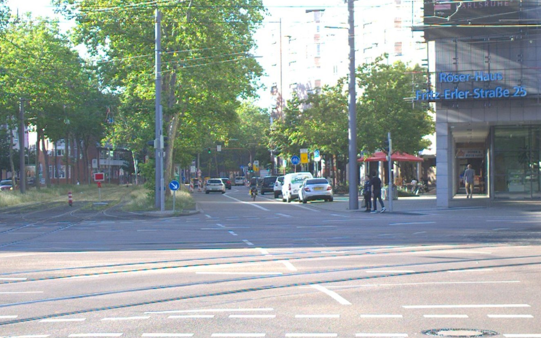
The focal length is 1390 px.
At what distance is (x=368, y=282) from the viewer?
20.6m

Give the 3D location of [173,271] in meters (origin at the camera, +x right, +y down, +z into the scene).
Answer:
(-1.61, 1.69, 23.05)

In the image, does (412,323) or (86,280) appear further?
(86,280)

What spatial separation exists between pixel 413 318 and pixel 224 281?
6.23 metres

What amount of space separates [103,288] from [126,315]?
392 cm

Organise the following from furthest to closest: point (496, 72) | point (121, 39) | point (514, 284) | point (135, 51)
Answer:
point (135, 51) → point (121, 39) → point (496, 72) → point (514, 284)

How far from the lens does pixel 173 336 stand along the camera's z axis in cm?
1356

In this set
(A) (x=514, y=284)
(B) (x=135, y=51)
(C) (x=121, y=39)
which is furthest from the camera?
(B) (x=135, y=51)

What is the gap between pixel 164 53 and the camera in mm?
66953

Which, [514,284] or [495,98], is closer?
[514,284]

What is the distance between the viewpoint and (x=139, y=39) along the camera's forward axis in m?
71.6

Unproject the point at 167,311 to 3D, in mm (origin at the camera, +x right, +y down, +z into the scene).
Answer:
(-1218, 1680, 16539)

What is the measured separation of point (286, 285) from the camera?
2011 cm

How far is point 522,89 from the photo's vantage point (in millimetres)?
62620

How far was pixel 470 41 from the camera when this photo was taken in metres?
63.7

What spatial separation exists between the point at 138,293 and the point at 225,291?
3.88 ft

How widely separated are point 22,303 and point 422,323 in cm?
570

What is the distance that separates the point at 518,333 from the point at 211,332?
307cm

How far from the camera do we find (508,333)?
13.9m

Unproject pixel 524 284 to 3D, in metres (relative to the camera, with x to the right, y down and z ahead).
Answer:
(3.55, 1.61, 19.49)

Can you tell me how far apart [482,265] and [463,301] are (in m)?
6.59

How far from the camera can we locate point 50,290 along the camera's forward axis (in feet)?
64.5

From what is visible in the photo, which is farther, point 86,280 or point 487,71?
point 487,71
